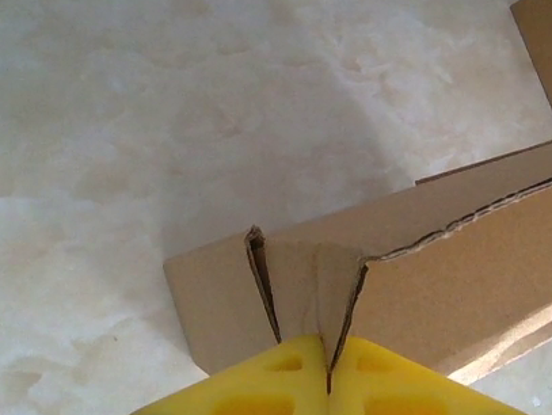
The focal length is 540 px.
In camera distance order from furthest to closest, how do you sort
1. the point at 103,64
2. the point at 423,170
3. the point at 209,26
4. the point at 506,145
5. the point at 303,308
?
the point at 506,145 → the point at 423,170 → the point at 209,26 → the point at 103,64 → the point at 303,308

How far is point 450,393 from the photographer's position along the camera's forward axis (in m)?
0.071

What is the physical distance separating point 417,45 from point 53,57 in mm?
212

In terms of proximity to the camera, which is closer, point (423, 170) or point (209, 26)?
point (209, 26)

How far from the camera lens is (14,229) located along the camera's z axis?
24.1 cm

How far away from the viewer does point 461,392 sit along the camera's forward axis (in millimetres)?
71

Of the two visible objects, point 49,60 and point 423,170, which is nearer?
point 49,60

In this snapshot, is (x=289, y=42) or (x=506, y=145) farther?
(x=506, y=145)

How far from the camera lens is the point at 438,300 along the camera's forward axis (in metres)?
0.130

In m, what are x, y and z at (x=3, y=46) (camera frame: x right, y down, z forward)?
(-0.123, -0.073, 0.247)

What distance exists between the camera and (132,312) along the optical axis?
10.01 inches

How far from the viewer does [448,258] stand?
0.132 m

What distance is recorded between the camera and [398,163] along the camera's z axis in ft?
1.035

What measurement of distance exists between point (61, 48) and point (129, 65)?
3.1 centimetres

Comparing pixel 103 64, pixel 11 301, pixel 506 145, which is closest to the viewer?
pixel 11 301

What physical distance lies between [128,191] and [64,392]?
0.297 ft

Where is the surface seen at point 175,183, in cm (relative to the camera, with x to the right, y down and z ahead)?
(-4.9, -1.2, 26.8)

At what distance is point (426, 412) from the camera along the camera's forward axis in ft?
0.235

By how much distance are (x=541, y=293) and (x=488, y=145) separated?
22.6cm

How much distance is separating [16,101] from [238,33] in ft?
0.375

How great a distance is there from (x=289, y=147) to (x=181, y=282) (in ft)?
0.321

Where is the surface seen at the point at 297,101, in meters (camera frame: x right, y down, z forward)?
(0.012, -0.060, 0.297)

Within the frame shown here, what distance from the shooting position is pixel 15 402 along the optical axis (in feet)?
0.769
